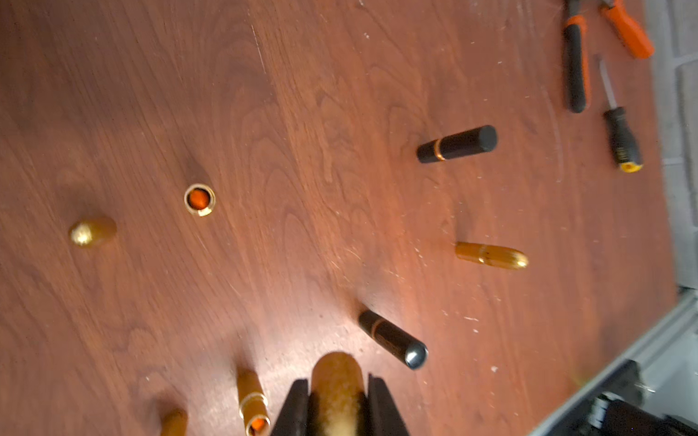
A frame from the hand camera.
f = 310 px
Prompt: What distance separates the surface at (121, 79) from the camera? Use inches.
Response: Somewhere near 8.5 inches.

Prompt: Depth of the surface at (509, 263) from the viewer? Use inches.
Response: 11.5 inches, roughly.

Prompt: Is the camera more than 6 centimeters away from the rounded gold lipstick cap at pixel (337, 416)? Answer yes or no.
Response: Yes

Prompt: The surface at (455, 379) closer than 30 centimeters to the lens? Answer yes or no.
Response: No

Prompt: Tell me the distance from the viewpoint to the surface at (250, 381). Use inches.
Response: 9.8 inches from the camera.

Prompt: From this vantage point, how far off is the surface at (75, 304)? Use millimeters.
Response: It's roughly 211 millimeters from the lens.

